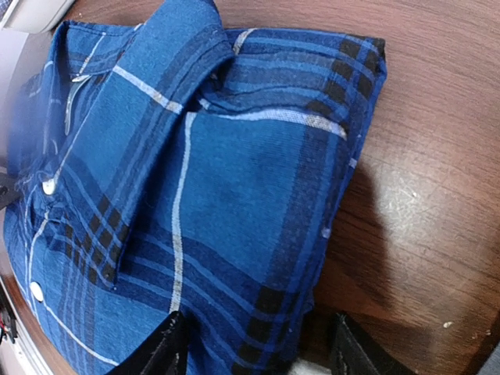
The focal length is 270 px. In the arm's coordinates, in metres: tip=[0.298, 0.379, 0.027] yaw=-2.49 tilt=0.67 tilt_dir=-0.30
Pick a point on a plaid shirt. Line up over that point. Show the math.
Plaid shirt: at (184, 150)
Where the gripper would land: (258, 327)
Error right in the image: about -0.008 m
Error up in the image: about 0.063 m
Image right, in the arm's axes = (cos(yaw), sin(yaw)) = (cos(-2.49), sin(-2.49)) = (-0.795, -0.606)
Image up, in the arm's axes = (-sin(yaw), cos(yaw)) = (0.606, -0.795)
Move = error right * image right + error up * image up = -0.008 * (-0.795, -0.606) + 0.063 * (0.606, -0.795) = (0.045, -0.045) m
Target = tip + move = (0.298, 0.379) + (0.045, -0.045) = (0.343, 0.334) m
Distance to move = sqrt(0.045^2 + (-0.045)^2) = 0.064 m
Lined up to begin with (within 0.02 m)? 0.064 >= 0.02, so no
